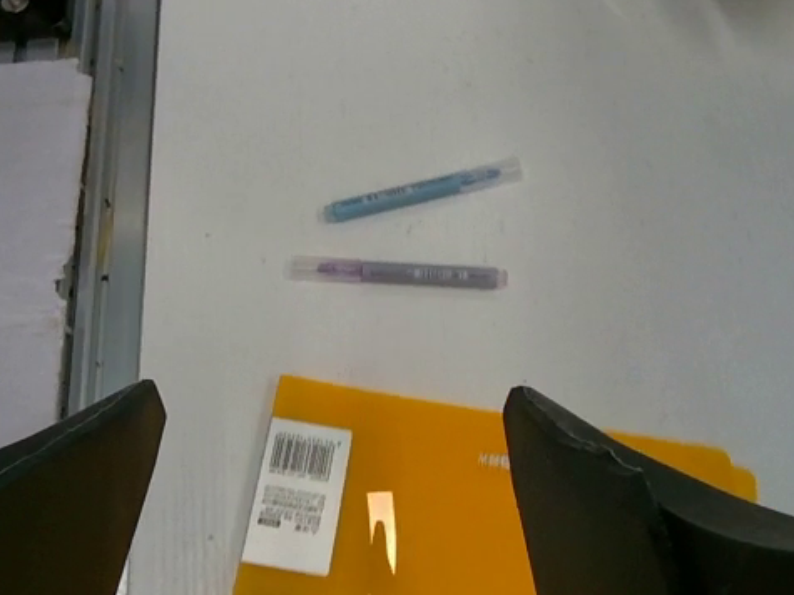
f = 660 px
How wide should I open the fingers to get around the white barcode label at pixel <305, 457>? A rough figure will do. 0.04 m
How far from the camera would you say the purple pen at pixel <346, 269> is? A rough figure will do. 0.37 m
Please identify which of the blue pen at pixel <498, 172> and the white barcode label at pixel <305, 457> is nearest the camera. The white barcode label
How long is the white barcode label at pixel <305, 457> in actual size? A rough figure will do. 0.07 m
